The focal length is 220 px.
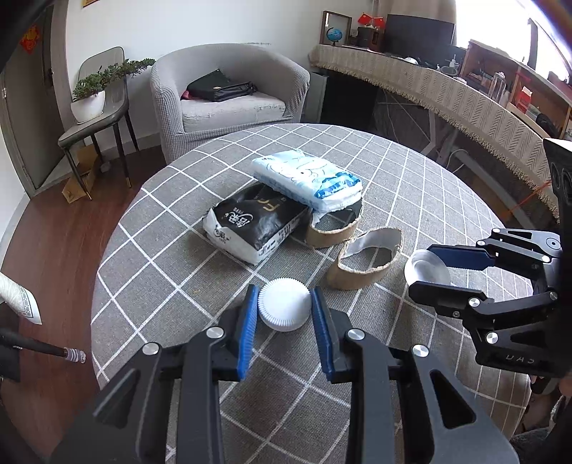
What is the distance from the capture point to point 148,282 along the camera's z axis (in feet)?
0.410

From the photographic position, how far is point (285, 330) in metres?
0.113

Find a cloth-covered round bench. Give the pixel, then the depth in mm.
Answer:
(411,186), 231 mm

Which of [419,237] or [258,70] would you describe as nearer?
[419,237]

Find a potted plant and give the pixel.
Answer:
(89, 100)

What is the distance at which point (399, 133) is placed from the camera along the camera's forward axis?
1263 millimetres

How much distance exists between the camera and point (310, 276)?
142 mm

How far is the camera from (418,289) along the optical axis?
0.396 feet

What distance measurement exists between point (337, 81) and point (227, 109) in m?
0.831

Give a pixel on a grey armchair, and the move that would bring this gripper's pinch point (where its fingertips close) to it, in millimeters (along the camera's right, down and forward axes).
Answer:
(229, 96), offset (-266, -714, 758)

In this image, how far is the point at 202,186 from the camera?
0.190 metres

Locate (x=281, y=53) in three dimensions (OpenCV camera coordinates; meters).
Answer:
(-0.021, -1.252, 1.109)

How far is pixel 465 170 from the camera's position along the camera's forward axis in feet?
2.546

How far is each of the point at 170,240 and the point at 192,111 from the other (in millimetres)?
857

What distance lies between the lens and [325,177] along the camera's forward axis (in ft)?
0.460

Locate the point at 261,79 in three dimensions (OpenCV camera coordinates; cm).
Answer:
(-12.4, -84.8, 96.1)

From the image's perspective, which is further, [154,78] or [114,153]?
[114,153]

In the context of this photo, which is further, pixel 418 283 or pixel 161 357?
pixel 418 283

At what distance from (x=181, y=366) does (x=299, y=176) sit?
0.419ft

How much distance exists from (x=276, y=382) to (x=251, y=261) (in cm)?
7.3
